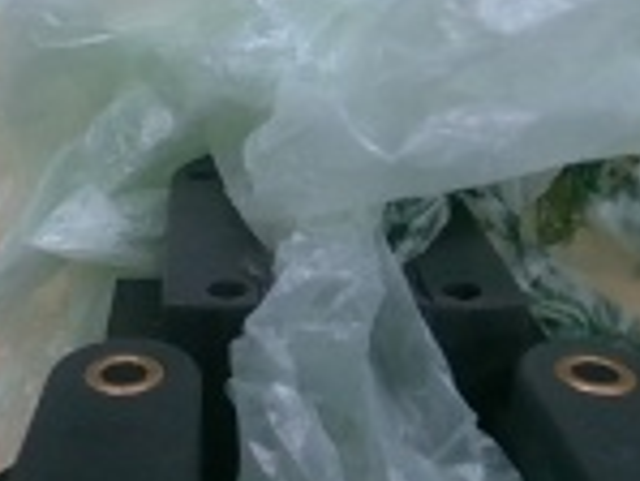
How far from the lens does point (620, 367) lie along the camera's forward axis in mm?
81

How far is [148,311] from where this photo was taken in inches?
3.55

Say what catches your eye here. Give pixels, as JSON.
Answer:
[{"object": "green plastic bag", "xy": [350, 49]}]

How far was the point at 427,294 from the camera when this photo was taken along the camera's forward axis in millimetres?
89

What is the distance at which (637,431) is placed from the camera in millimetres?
72
